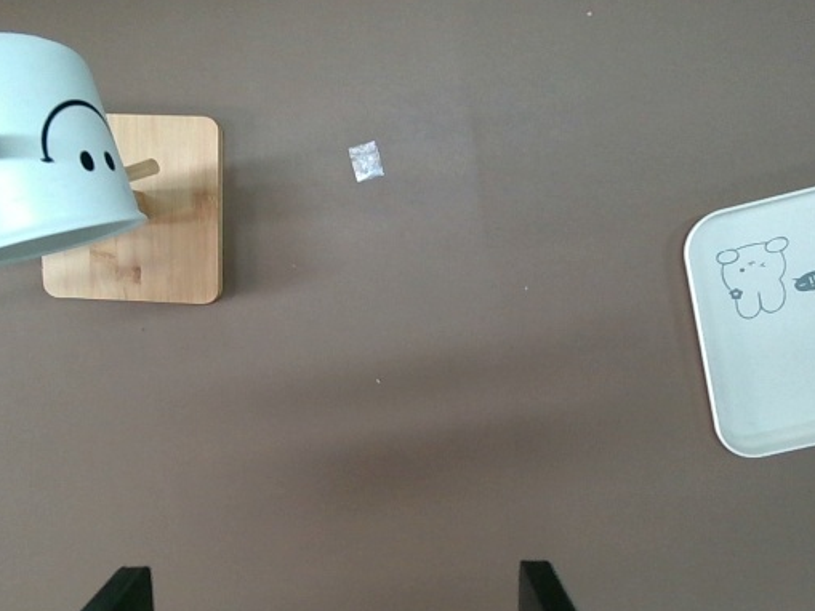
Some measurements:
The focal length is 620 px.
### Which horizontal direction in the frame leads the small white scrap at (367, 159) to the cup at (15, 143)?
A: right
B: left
B

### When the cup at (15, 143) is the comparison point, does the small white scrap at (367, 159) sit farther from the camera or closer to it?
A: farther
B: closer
A

